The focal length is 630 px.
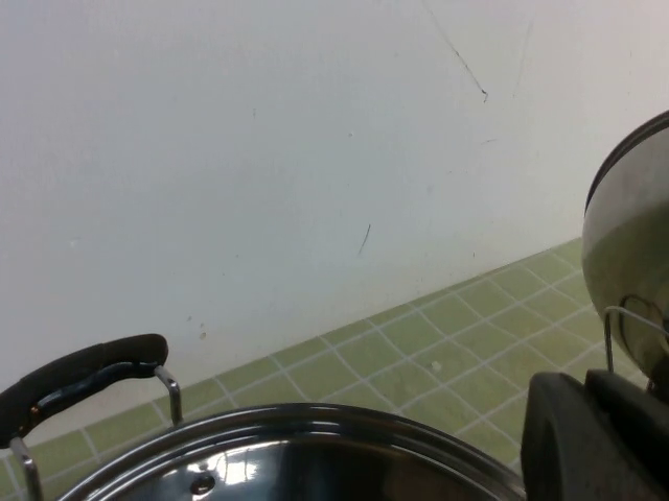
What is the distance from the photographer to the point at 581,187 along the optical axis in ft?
2.290

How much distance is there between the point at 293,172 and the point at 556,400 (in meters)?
0.377

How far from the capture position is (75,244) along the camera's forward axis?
387 mm

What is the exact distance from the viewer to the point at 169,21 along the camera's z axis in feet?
1.190

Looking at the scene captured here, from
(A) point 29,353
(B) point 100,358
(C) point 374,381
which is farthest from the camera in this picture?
(C) point 374,381

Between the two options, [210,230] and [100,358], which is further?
[210,230]

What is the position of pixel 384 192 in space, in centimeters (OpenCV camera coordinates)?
(4.4, -5.5, 52.2)

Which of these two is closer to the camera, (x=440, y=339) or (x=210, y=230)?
(x=210, y=230)

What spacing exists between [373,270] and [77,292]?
9.97 inches

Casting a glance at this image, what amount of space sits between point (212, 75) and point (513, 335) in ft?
1.204

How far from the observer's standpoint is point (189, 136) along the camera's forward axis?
400 millimetres

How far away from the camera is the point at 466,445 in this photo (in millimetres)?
289

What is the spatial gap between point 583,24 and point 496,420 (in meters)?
0.362

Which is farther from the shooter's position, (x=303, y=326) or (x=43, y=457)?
(x=303, y=326)

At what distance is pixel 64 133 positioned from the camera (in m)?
0.355

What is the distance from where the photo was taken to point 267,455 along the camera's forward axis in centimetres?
28.7

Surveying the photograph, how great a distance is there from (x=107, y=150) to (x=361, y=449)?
22.5cm

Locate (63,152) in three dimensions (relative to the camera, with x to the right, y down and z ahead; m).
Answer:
(-0.151, -0.060, 0.359)

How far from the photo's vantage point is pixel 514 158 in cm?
60.2

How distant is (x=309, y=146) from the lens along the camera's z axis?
45.8cm

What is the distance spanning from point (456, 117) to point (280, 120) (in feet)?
0.562

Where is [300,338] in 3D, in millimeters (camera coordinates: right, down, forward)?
(-26, 69, 544)

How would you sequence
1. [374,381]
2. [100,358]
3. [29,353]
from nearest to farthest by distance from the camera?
1. [100,358]
2. [29,353]
3. [374,381]
